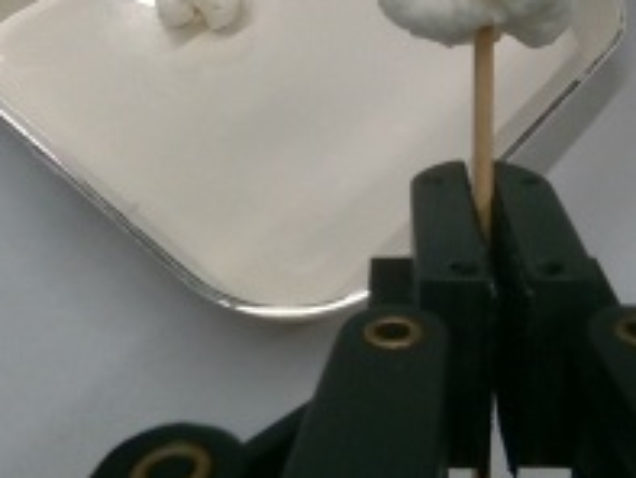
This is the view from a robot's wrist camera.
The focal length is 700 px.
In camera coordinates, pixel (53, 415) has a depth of 14.8 centimeters.
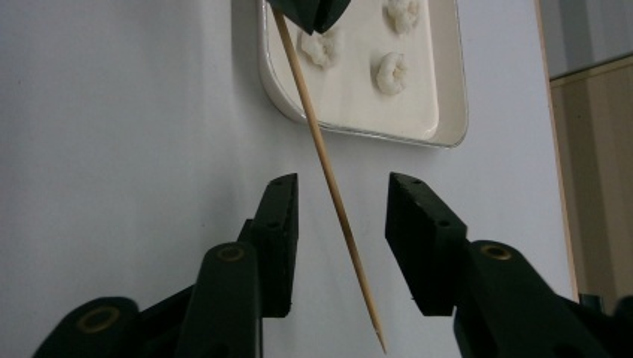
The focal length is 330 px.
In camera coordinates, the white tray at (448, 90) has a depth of 21.7 centimeters.
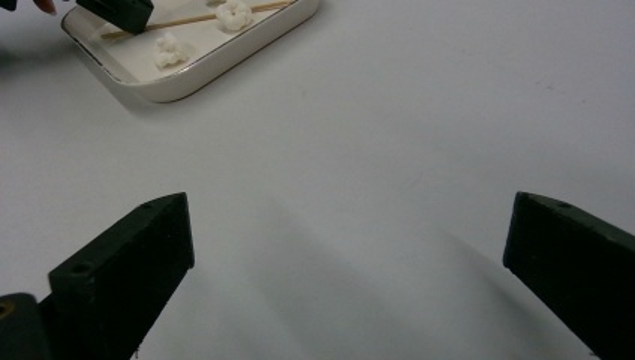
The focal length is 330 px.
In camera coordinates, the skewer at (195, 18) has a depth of 23.5 centimeters.
